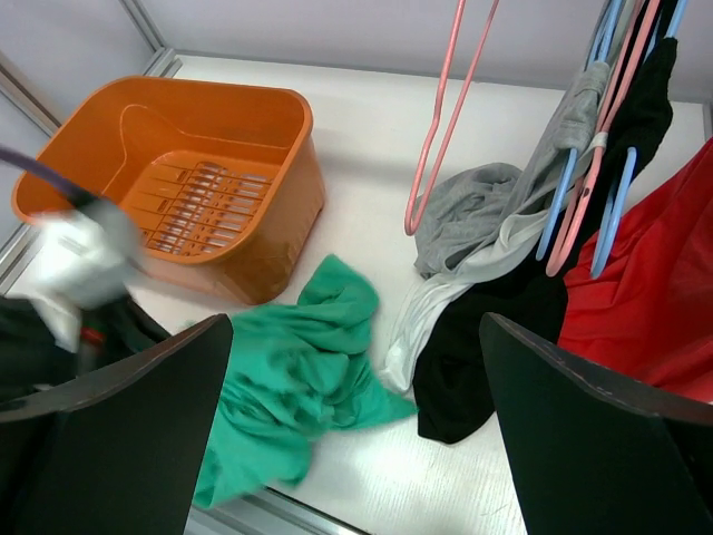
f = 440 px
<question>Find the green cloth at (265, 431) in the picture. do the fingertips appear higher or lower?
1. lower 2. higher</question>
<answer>2. higher</answer>
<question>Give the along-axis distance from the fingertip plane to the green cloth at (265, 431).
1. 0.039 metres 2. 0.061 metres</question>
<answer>1. 0.039 metres</answer>
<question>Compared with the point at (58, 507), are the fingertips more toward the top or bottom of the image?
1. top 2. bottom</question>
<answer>1. top</answer>
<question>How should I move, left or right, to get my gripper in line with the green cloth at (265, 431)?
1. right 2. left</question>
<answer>2. left</answer>
